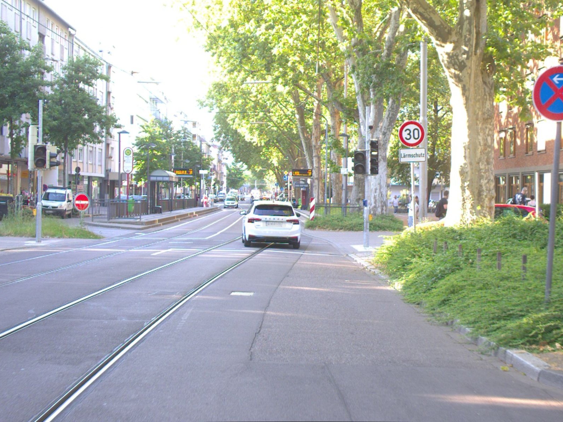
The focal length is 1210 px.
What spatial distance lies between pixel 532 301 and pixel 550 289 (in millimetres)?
290

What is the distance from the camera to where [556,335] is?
12110mm

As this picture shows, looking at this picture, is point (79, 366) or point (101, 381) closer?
point (101, 381)

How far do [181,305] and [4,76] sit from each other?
46734 mm

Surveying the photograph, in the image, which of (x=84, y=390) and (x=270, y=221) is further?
(x=270, y=221)

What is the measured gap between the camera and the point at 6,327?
533 inches

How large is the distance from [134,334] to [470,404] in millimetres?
5034

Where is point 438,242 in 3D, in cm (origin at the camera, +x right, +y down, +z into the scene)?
(313, 61, 2392)

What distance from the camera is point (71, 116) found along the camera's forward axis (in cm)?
7530

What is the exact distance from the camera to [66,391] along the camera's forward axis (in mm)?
9499

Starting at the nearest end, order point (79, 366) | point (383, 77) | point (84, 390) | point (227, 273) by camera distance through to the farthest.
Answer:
point (84, 390), point (79, 366), point (227, 273), point (383, 77)

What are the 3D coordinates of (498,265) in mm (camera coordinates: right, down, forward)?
(3142, 786, 17445)

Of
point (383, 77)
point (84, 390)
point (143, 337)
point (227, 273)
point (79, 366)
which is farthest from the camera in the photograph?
point (383, 77)

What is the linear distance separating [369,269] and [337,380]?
54.9ft

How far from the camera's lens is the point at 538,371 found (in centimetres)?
1092

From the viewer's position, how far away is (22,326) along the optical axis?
1377cm

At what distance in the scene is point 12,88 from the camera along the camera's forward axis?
195ft

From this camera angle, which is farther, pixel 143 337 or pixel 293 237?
pixel 293 237

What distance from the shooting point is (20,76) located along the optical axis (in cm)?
5973

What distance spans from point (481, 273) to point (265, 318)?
378 centimetres

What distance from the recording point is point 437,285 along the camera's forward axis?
18.9 meters

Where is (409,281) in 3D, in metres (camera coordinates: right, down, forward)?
(2.33, 1.27, 21.99)

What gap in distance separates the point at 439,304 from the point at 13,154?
57.5 m
